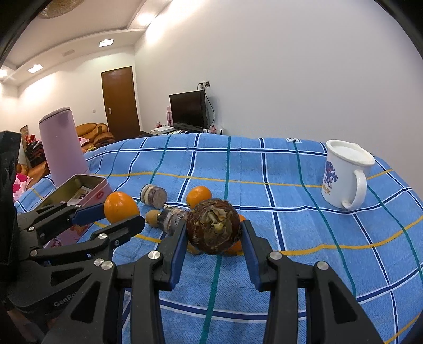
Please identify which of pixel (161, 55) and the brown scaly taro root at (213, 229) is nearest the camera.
The brown scaly taro root at (213, 229)
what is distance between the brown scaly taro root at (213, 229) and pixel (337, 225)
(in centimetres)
20.3 cm
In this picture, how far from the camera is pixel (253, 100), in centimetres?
129.7 cm
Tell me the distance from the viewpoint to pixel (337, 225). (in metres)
0.181 m
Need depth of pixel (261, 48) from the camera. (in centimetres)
97.5 cm
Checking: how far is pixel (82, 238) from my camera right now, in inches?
7.5 in
